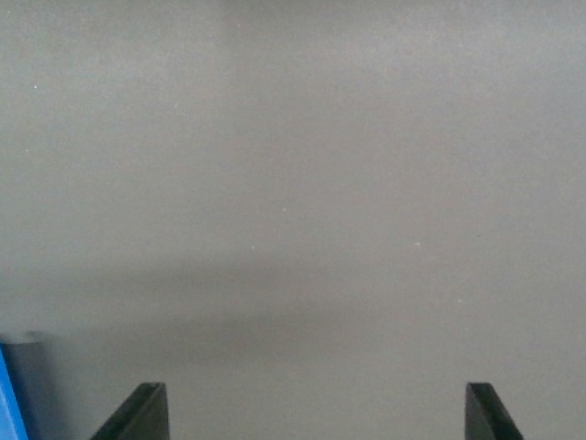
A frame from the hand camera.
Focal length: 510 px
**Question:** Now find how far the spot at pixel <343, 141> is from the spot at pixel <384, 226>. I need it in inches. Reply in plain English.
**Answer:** Best guess: 4.1 in.

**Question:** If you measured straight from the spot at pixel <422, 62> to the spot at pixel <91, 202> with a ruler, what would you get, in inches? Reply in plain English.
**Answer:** Roughly 15.6 in in a straight line.

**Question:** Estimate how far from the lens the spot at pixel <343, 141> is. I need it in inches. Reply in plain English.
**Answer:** 21.6 in, roughly.

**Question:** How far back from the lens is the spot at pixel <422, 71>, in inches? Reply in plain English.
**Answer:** About 20.8 in.

